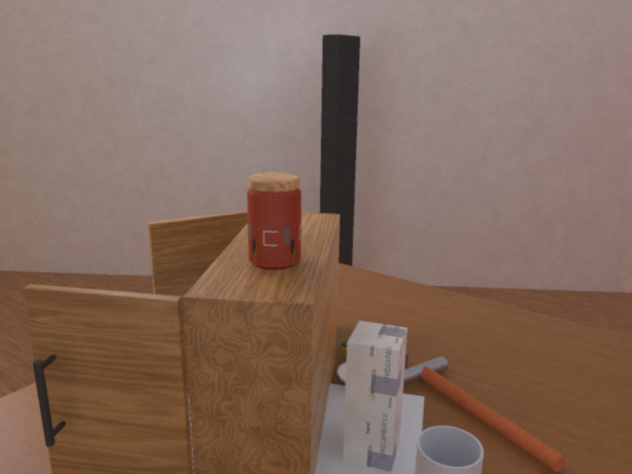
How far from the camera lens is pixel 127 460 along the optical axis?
2.407 feet

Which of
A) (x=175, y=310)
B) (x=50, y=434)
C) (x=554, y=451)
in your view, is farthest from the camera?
(x=554, y=451)

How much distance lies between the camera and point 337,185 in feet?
9.270

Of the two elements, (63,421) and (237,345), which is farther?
(63,421)

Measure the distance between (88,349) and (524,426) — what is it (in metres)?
0.680

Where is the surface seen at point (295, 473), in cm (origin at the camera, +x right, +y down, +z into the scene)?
(-2.7, 30.9, 71.6)

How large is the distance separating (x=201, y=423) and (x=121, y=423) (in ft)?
0.350

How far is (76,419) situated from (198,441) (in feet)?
0.546

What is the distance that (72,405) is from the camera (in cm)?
72.2

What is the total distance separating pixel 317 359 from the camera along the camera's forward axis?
732 millimetres

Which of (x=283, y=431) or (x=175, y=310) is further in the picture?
(x=283, y=431)

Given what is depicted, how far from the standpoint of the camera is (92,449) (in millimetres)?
738

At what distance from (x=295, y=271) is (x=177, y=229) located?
1.074ft

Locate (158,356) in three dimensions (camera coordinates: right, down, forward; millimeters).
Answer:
(-194, 147, 676)

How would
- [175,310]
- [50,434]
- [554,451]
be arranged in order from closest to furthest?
[175,310]
[50,434]
[554,451]

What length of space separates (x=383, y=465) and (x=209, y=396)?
0.912 feet

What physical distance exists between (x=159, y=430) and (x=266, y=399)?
14.9cm

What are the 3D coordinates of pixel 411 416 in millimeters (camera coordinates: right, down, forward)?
(158, 298, 910)

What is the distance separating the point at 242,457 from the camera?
28.29 inches

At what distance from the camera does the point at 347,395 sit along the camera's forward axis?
30.35 inches

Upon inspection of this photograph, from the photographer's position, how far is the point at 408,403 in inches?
37.25

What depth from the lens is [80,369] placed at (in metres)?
0.702
